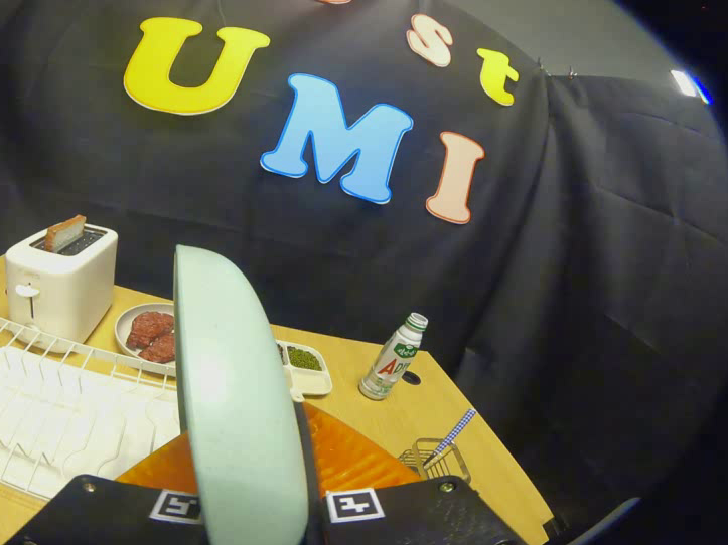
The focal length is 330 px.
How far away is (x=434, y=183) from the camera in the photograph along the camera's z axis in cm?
92.2

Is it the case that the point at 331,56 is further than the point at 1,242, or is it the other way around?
the point at 331,56

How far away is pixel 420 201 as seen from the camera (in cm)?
91.8

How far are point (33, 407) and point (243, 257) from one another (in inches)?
23.14

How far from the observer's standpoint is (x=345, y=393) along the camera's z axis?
0.554 metres

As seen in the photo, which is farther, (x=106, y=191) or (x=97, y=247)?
(x=106, y=191)

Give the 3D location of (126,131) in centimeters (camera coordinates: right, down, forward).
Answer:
(-47.7, -36.1, 50.5)

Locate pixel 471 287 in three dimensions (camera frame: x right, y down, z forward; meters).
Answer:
(0.372, 0.054, 1.087)

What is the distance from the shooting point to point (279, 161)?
2.304 ft

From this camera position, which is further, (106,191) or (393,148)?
(393,148)

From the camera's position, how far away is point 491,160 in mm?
989

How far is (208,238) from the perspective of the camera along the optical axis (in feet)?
2.235

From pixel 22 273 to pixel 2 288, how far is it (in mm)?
268

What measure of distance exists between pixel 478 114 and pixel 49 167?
1205 mm

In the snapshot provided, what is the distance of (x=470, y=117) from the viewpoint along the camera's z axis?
910mm

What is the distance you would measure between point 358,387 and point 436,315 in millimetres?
543

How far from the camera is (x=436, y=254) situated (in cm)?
99.6
